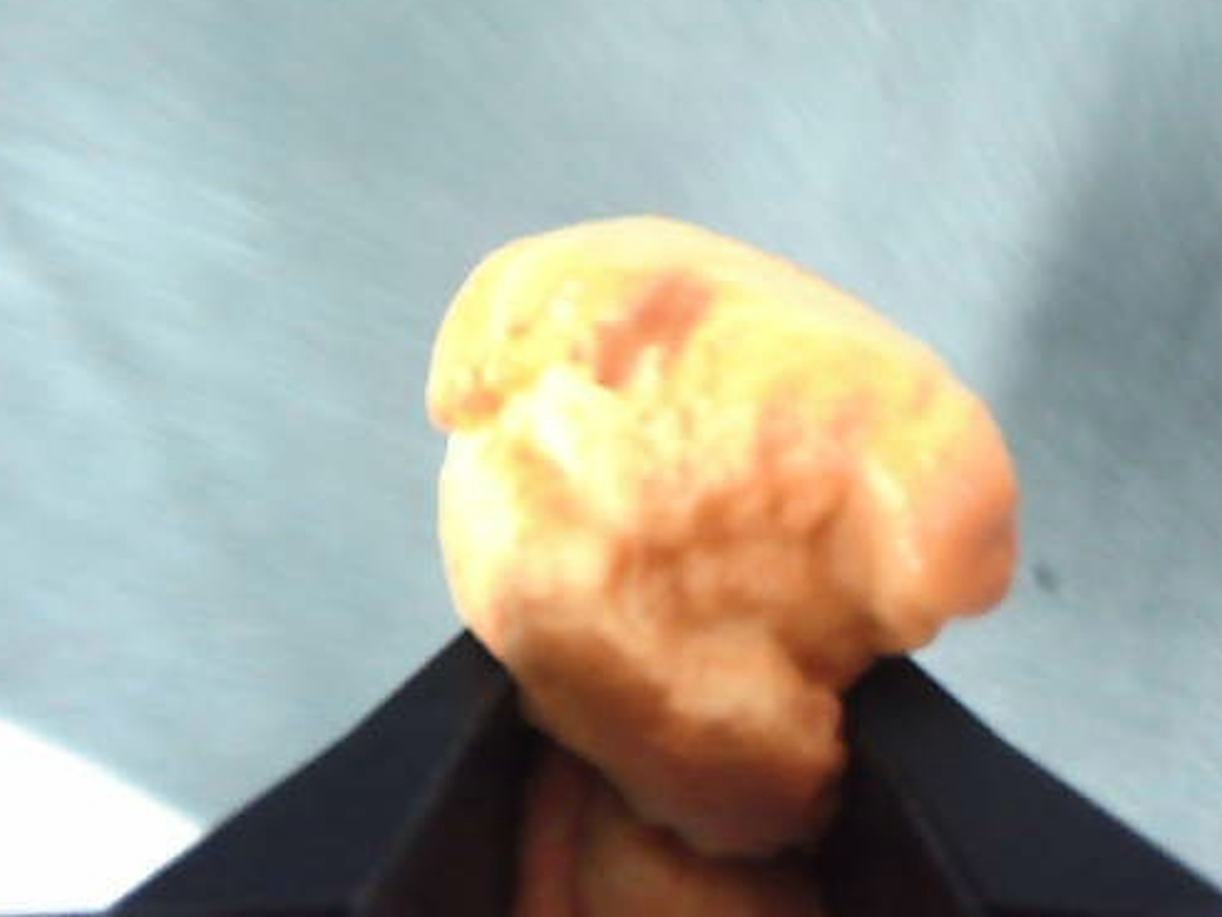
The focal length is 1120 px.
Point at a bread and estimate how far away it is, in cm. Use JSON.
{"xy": [706, 493], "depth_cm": 8.5}
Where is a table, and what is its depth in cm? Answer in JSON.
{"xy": [150, 242], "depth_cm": 33.0}
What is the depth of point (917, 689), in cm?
9.2
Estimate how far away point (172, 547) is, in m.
0.312
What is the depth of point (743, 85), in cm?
28.0
